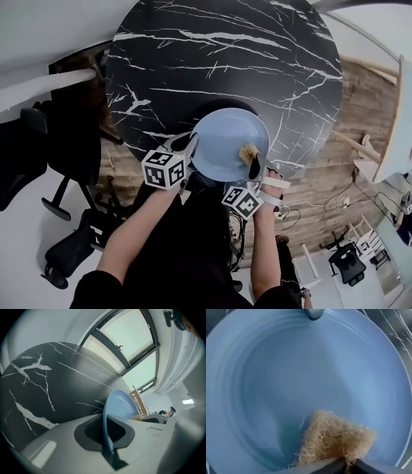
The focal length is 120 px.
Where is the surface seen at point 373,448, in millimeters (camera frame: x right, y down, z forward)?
(74, 70, 118)

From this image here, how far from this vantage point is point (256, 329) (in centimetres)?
13.9

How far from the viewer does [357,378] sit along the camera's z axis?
0.148 metres

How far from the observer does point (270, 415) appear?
4.80 inches

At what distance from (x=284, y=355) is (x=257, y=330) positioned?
0.152ft

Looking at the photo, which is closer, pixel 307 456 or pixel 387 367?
pixel 307 456

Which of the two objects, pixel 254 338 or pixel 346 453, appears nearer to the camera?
pixel 346 453

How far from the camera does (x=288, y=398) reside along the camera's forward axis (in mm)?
130

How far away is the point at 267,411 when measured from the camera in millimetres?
122

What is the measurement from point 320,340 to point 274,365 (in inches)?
2.65

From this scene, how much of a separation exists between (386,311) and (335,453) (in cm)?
36.4

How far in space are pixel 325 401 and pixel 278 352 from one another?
81 millimetres

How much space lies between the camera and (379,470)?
0.064m

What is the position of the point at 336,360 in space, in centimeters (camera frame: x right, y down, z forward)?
(3.5, -4.1, 15.2)

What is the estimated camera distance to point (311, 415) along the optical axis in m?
0.126

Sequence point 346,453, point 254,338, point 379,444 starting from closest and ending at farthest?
point 346,453, point 379,444, point 254,338

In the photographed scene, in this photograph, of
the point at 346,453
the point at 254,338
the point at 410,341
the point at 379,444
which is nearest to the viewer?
the point at 346,453

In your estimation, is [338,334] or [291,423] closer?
[291,423]

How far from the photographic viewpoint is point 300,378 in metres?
0.139

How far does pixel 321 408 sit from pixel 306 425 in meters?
0.025

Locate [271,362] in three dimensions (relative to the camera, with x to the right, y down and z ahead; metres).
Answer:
(-0.044, -0.033, 0.140)

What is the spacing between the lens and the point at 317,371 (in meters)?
0.145

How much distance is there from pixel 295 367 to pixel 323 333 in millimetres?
64
